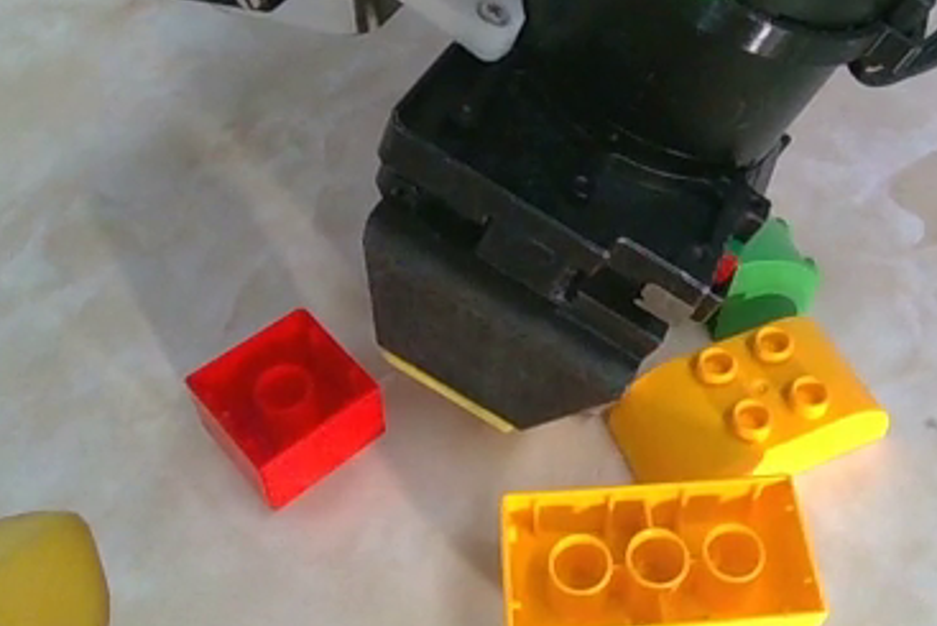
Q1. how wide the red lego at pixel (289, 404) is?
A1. 1.3 inches.

